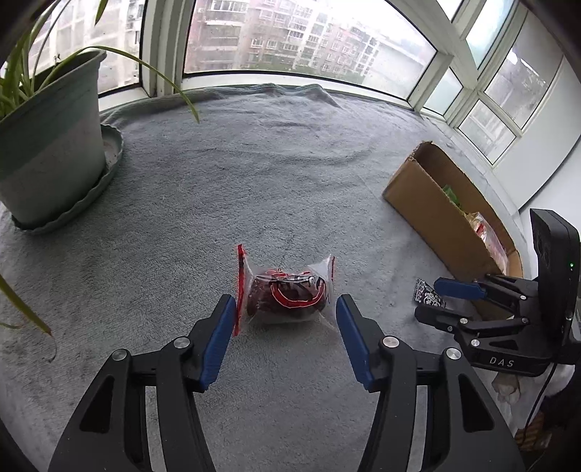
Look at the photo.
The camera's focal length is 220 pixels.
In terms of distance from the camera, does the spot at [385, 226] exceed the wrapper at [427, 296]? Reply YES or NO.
YES
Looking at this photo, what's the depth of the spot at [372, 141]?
About 0.338 metres from the camera.
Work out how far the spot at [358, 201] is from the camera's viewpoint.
Close to 0.229 metres.
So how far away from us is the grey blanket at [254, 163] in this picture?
It's about 0.214 metres away.
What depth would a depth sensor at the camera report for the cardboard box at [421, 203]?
Maybe 0.210 metres.
